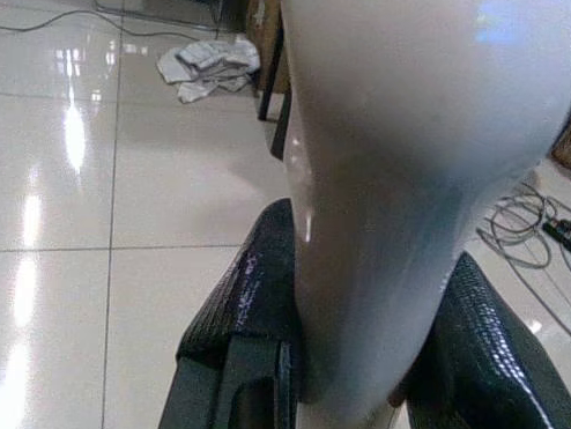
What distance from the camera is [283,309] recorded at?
0.199 feet

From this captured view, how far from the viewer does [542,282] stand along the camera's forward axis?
3.867 ft

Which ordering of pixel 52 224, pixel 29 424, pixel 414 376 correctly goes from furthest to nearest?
pixel 52 224
pixel 29 424
pixel 414 376

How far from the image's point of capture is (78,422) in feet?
2.451

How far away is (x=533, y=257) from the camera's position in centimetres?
123.9

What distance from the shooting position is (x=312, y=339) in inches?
2.53

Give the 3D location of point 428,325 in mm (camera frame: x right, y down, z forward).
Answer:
(19, 15, 62)

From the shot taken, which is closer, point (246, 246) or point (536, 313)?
point (246, 246)

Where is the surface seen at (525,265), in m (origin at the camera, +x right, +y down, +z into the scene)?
(0.630, 0.134, 1.210)

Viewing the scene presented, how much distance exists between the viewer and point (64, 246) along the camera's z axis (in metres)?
0.947

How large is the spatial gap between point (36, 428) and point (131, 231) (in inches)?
15.66

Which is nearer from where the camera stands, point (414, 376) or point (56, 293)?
point (414, 376)

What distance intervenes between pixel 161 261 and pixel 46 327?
232 millimetres

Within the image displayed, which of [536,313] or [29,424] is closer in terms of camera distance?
[29,424]

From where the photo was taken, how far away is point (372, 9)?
0.051m

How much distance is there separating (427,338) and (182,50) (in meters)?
1.549

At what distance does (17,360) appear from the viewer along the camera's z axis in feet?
2.589

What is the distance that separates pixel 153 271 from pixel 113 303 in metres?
0.099

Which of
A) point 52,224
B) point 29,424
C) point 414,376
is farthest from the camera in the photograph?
point 52,224

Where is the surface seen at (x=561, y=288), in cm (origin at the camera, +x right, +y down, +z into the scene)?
(70.8, 19.1, 118.0)

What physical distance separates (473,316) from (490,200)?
0.015 m

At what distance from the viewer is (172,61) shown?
4.837 feet

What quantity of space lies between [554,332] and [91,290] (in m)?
1.009
